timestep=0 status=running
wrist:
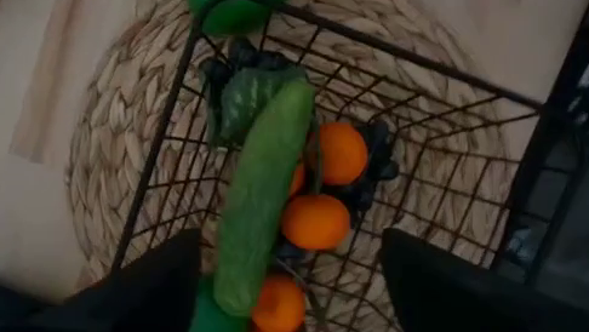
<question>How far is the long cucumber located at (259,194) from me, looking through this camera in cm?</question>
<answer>21.7cm</answer>
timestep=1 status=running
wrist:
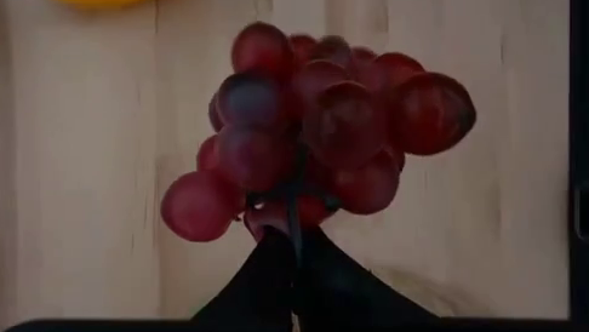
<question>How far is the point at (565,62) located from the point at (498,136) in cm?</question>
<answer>8.3cm</answer>
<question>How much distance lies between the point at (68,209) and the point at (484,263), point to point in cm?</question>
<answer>33.7cm</answer>
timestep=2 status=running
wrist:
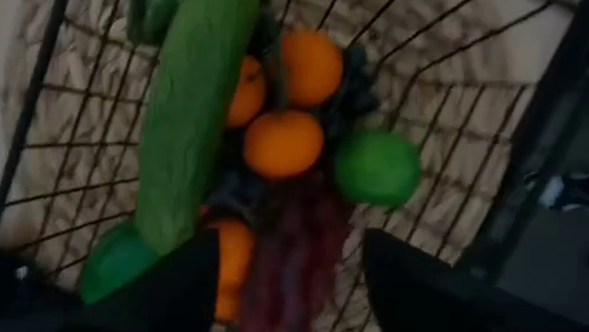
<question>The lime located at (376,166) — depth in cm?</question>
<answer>23.2cm</answer>
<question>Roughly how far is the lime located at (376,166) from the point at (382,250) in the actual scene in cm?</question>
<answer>14.3cm</answer>
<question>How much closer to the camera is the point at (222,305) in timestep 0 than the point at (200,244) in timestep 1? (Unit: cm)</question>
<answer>4.7cm</answer>
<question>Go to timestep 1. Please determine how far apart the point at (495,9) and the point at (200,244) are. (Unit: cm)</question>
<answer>30.5cm</answer>
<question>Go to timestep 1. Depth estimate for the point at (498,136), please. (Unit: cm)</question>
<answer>33.5cm</answer>
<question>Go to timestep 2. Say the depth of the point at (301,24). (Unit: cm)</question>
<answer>28.4cm</answer>
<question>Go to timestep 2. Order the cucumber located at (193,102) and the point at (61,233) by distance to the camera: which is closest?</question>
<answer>the cucumber located at (193,102)</answer>
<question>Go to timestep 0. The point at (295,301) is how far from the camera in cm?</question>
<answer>27.8cm</answer>
